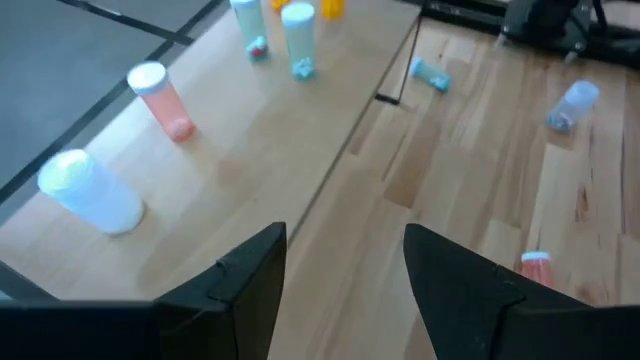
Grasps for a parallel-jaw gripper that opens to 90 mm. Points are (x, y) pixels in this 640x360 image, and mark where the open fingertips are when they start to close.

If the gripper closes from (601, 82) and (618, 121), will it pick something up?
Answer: No

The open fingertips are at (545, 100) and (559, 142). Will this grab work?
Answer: No

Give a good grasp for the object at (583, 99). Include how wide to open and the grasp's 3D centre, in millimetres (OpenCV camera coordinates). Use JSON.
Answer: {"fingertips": [[552, 97], [592, 118]], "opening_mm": 53, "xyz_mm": [328, -99, 421]}

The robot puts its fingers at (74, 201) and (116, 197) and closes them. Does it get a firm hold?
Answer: No

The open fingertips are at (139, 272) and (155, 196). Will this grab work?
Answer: No

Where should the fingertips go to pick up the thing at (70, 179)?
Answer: [[87, 227], [105, 163]]

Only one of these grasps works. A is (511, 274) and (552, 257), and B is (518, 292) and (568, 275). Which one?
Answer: A

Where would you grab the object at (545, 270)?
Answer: [[522, 250], [546, 288]]

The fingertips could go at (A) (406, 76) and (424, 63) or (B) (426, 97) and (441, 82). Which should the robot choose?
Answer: A

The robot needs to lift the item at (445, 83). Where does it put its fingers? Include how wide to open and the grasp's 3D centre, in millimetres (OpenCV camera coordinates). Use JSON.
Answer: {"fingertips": [[406, 77], [435, 65]], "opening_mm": 55, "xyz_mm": [154, -173, 502]}

